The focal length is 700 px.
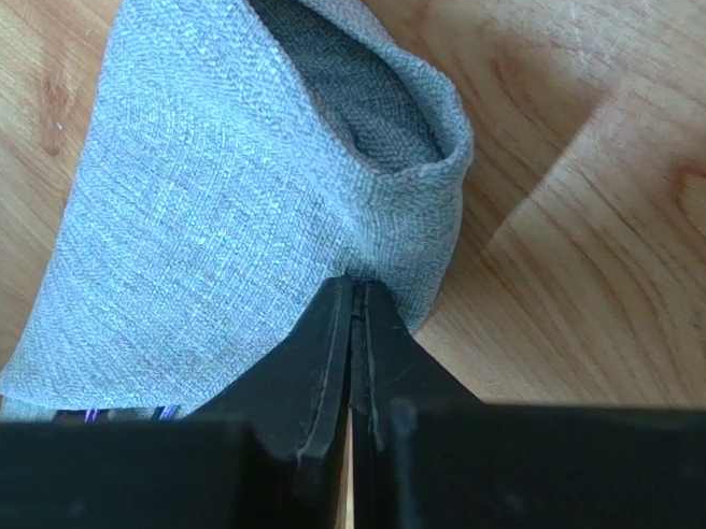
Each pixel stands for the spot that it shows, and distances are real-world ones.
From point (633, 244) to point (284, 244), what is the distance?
0.070 m

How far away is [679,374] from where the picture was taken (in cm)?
12.7

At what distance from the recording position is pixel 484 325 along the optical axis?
0.479ft

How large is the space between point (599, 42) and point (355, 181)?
0.048 metres

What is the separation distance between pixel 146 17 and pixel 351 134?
5.4cm

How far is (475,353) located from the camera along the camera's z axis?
15.0cm

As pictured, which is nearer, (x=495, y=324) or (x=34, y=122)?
(x=495, y=324)

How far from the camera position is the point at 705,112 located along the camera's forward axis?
0.360 feet

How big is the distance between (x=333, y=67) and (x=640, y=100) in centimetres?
5.8

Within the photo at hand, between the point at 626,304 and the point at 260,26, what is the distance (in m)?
0.086

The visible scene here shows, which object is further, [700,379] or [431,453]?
[700,379]

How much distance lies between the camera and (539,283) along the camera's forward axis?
13.6 centimetres

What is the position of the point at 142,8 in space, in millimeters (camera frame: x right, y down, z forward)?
(-46, -56, 148)

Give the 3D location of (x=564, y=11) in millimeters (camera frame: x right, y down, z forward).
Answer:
(36, -44, 116)

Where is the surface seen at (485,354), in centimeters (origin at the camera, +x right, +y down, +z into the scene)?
(2.8, 1.9, 14.8)

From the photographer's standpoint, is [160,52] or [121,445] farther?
[160,52]

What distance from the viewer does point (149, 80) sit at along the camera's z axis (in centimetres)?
15.5

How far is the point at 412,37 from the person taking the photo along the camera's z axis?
0.133 meters

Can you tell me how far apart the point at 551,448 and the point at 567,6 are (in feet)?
0.332

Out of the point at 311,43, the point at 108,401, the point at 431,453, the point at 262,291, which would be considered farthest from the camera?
the point at 108,401

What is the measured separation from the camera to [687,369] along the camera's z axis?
0.412ft

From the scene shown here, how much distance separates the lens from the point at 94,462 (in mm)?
34

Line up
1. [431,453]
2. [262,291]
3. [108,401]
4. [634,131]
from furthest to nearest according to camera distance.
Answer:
[108,401]
[262,291]
[634,131]
[431,453]
